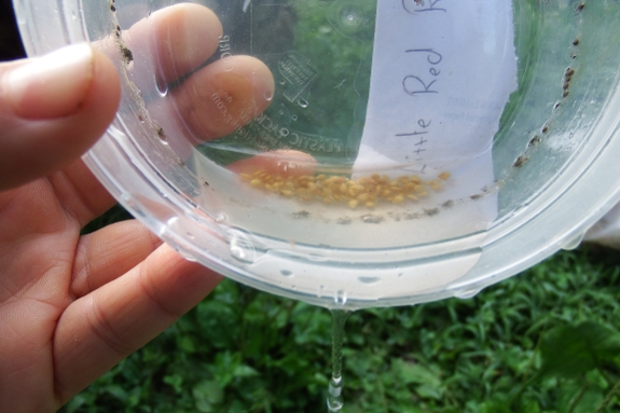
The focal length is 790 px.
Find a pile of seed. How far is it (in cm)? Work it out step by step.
Position in the image: (346, 188)
Edge pixels: (243, 179), (441, 188)
Size in pixels = √((441 − 243)² + (188 − 179)²) = 198 px
True size ≈ 5.2 cm
Distance from the camera = focal length × true size / size in pixels = 790 × 5.2 / 198 = 20.7 cm
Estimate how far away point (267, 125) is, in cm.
21.2
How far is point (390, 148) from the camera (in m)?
0.22
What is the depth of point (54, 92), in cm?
15.1
